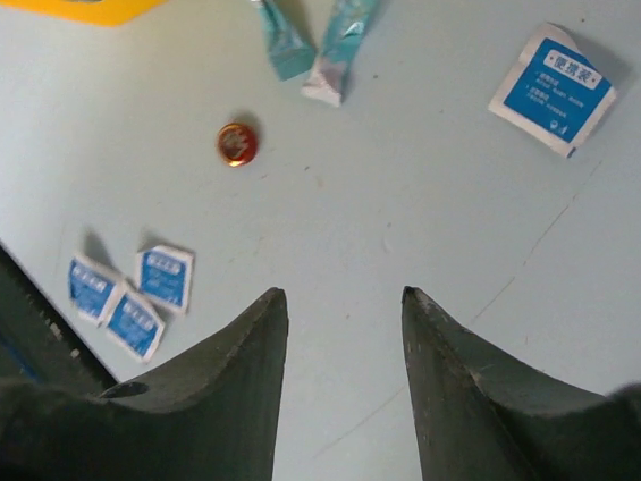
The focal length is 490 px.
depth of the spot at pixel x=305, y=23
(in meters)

Its depth is about 0.276m.

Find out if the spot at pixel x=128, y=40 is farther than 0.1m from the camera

yes

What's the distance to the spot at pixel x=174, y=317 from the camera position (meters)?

Somewhere near 0.360m.

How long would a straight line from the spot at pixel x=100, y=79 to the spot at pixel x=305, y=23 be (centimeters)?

Around 16.0cm, point to point.

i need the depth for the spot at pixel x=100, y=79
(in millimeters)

Depth: 345mm.

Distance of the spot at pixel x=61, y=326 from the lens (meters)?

It's about 0.415m away.

